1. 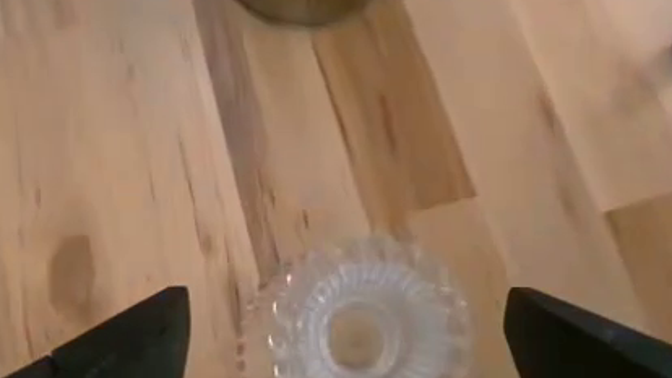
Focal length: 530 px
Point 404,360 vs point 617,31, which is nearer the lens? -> Point 404,360 is closest.
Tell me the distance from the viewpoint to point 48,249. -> It's roughly 0.184 metres from the lens.
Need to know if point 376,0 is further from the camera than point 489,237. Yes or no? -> Yes
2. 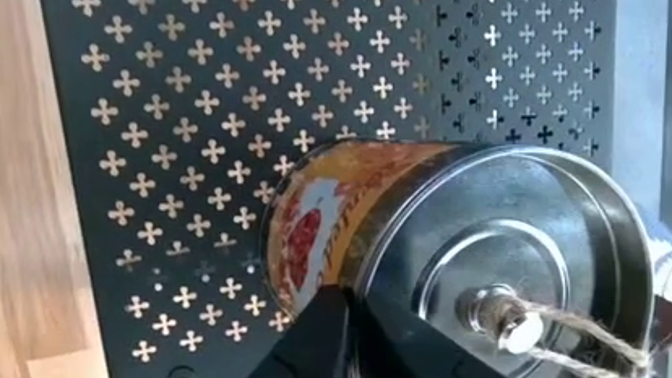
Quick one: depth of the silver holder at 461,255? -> Approximately 0.117 metres.
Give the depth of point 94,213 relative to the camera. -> I'd say 0.150 metres.
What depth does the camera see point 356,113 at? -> 0.174 metres or so.
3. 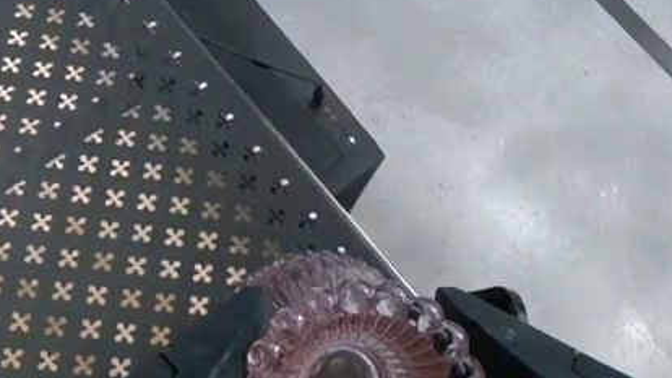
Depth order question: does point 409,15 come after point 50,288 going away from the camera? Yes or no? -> Yes
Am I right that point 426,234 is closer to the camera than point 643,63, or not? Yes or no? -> Yes
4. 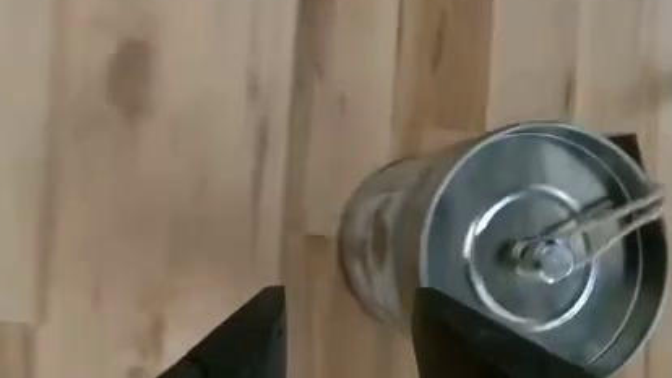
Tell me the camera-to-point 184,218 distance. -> Depth: 0.206 metres.
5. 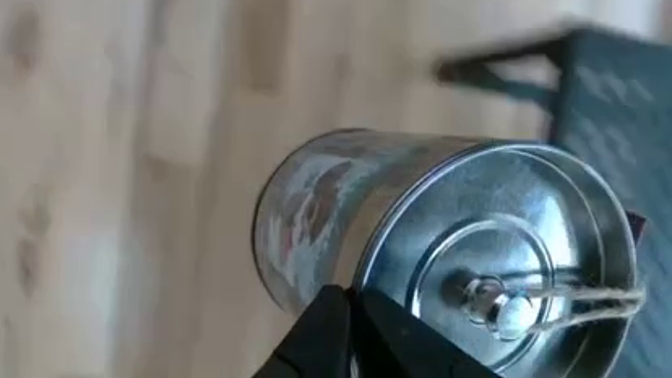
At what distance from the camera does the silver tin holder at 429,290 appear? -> The depth is 0.123 metres.
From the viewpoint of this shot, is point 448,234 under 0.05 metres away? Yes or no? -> No
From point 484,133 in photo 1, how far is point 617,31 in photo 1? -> The distance is about 0.079 metres.
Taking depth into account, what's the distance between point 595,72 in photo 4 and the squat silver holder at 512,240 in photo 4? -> Approximately 0.147 metres.
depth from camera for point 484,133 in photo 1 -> Point 484,133 in photo 1 sits about 0.211 metres away.
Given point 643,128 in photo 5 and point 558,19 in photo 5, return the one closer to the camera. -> Point 643,128 in photo 5 is nearer the lens.
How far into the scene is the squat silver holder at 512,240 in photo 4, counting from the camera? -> Somewhere near 0.142 metres.
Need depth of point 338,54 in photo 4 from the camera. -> About 0.225 metres from the camera.
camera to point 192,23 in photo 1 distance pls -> About 0.220 metres.
